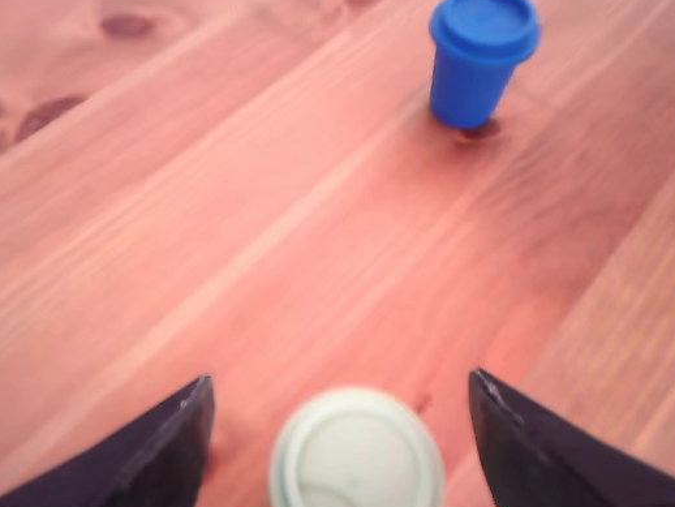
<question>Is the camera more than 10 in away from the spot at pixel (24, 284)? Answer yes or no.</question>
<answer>no</answer>
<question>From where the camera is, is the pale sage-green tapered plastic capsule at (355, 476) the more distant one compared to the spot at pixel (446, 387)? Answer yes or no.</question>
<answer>no</answer>
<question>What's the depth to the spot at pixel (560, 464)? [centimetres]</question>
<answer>8.7 cm</answer>
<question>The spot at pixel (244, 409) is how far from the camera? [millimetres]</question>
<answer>168 mm</answer>
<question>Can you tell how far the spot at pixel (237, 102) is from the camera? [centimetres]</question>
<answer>23.1 cm</answer>
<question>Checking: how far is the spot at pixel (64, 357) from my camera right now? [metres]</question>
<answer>0.173 m</answer>
